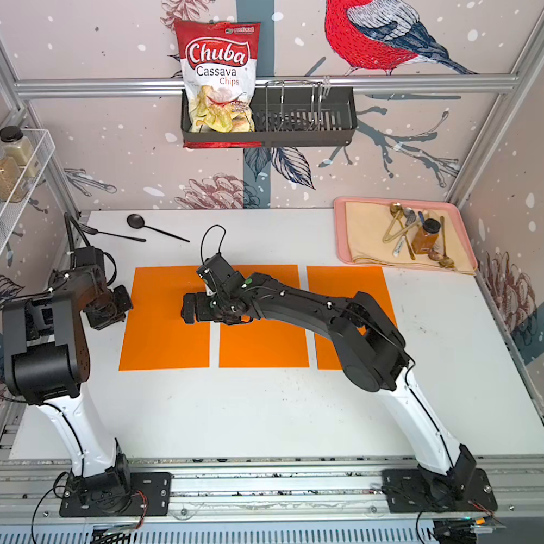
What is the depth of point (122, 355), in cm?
94.2
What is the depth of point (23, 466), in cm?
81.1
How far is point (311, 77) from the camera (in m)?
0.97
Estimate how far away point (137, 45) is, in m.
0.91
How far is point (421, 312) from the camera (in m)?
1.01
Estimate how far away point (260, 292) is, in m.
0.71
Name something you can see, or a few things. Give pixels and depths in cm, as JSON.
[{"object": "black spoon", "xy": [135, 220], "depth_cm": 118.7}, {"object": "brown spice jar", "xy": [0, 173], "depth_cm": 76.3}, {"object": "wooden stick utensil", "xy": [444, 254], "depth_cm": 110.6}, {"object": "small amber bottle", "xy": [424, 239], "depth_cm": 106.9}, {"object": "tan spice jar", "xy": [16, 144], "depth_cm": 81.5}]
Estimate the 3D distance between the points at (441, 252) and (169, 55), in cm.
88.5
